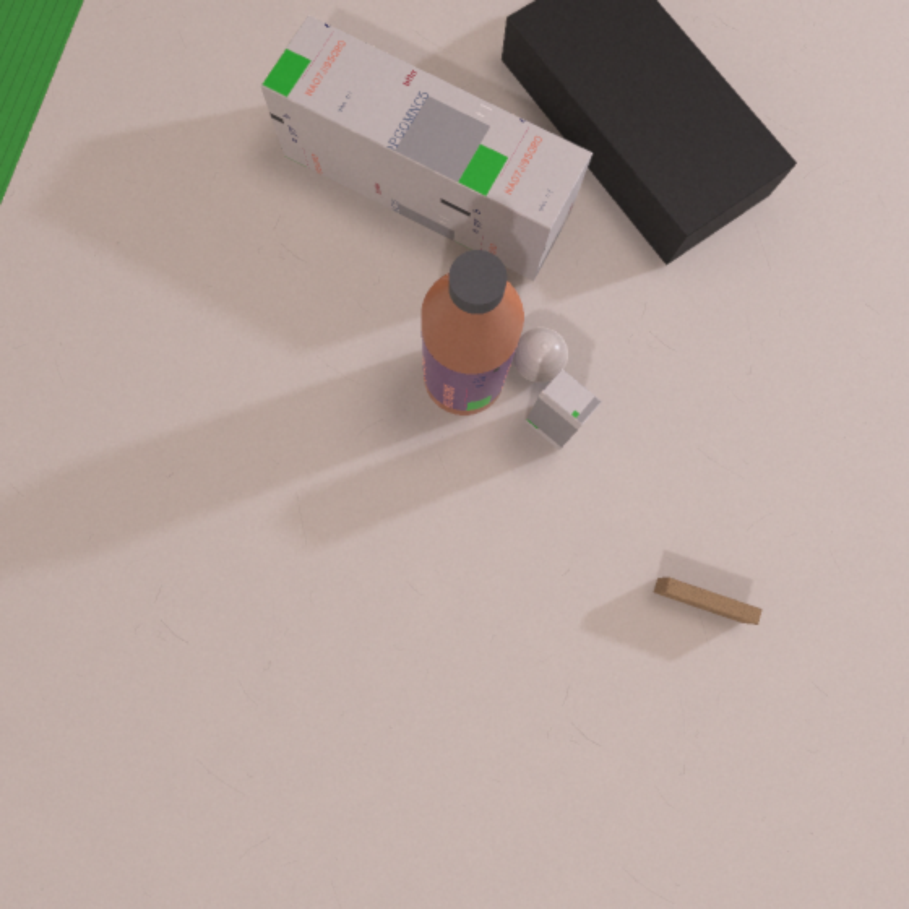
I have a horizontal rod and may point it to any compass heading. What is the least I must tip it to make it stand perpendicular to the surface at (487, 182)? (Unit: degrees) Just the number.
90

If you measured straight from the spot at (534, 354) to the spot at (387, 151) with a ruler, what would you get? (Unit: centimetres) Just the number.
17.0

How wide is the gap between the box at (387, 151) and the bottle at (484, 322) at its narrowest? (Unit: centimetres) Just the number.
6.3

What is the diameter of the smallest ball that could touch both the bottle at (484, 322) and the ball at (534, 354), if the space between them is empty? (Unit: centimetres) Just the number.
0.6

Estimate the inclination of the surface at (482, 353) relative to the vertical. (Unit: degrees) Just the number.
27

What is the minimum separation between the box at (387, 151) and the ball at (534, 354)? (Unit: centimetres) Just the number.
4.7

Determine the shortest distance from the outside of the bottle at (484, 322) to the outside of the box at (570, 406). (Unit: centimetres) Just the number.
2.7

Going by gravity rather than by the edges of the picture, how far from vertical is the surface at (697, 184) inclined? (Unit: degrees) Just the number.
90

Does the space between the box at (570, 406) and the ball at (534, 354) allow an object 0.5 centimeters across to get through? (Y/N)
Y

